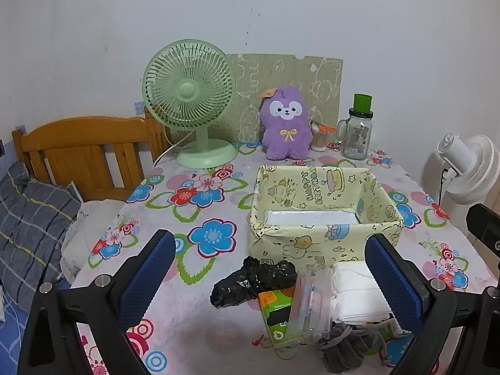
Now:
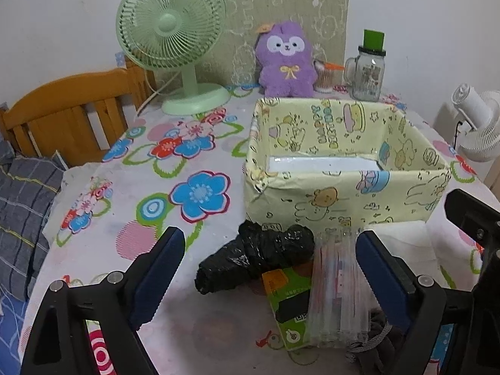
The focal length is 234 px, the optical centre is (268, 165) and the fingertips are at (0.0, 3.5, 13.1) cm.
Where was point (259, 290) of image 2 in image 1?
[256, 306]
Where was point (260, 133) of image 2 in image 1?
[260, 194]
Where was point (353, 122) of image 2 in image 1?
[334, 184]
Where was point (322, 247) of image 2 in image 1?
[302, 277]
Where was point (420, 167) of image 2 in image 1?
[382, 219]
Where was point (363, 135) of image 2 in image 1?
[343, 193]
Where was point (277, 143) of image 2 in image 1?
[274, 200]
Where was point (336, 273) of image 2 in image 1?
[309, 293]
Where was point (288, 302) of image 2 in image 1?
[276, 312]
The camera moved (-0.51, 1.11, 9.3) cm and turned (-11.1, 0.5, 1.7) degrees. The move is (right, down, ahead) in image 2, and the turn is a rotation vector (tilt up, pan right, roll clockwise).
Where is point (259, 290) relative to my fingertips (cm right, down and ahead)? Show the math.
In image 1: (256, 306)
Lens distortion: too large to triangulate
Depth ~ 19.5 cm
Right of the camera ~ -0.9 cm
Down from the camera ~ 11.6 cm
Offset = (right, down, depth) - fingertips = (-0.9, 11.6, 19.5) - (0.0, 3.5, 13.1) = (-0.9, 8.1, 6.4) cm
Between the fingers? no
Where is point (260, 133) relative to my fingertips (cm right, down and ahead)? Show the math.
In image 1: (260, 194)
Lens distortion: small
Corrected for the turn = (260, 194) rotated by (11.1, -0.5, -1.7) degrees = (258, 149)
Parallax in y = 149 - 133 = 16 px
Pixels from centre = 149 - 165 = -16 px
Depth = (focal length * move down - pixels from centre * move ahead) / parallax = (234 * 1.11 - (-16) * 9.3) / 16 = (259.74 - (-148.8)) / 16 = 408.54 / 16 = 25.5 cm
Right of the camera = (x - centre x) * depth / focal length = (260 - 268) * 25.5 / 234 = -0.9 cm
Down from the camera = (y - centre y) * depth / focal length = (133 - 165) * 25.5 / 234 = -3.5 cm
Offset = (right, down, depth) - fingertips = (-0.9, -3.5, 25.5) - (0.0, 3.5, 13.1) = (-0.9, -7.0, 12.4) cm
Between the fingers? no
